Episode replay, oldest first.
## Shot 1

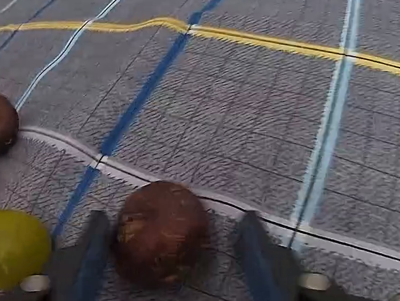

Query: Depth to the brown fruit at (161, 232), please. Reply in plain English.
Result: I'd estimate 3.9 in.
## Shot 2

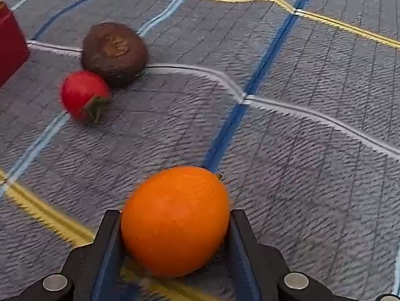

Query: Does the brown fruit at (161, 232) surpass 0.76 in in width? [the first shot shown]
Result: yes
